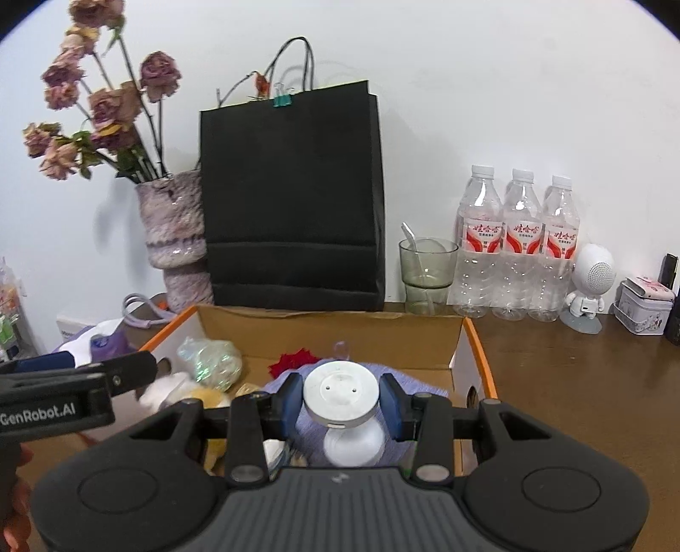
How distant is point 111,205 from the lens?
0.586 metres

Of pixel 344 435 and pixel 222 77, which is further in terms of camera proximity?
pixel 222 77

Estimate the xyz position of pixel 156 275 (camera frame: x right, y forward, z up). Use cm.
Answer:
(-42.2, 63.3, 7.1)

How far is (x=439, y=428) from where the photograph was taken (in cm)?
7.6

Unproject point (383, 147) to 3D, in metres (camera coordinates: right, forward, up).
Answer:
(0.063, 0.423, 0.236)

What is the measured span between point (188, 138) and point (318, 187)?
0.322m

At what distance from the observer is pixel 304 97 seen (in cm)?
32.8

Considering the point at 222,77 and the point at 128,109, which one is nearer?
the point at 128,109

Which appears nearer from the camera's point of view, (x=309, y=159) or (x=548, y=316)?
(x=309, y=159)

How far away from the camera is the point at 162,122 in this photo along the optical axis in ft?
1.524

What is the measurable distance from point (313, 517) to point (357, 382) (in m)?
0.090

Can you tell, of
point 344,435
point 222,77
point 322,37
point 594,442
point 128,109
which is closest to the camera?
point 344,435

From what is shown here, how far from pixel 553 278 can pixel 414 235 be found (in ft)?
0.757

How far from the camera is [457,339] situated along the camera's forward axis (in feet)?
1.071

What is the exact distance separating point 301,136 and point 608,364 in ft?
1.676

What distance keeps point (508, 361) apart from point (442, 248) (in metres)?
0.204

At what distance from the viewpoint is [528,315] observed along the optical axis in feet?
1.476

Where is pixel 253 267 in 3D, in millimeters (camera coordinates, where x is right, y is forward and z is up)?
(-125, 436, 55)

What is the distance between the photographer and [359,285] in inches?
15.90

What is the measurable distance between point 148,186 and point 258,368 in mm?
324

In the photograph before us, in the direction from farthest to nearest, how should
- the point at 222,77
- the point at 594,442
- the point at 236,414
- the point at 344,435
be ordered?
the point at 222,77
the point at 594,442
the point at 344,435
the point at 236,414

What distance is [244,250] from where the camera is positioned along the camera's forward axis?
1.401 feet

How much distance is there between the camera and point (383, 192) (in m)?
0.435
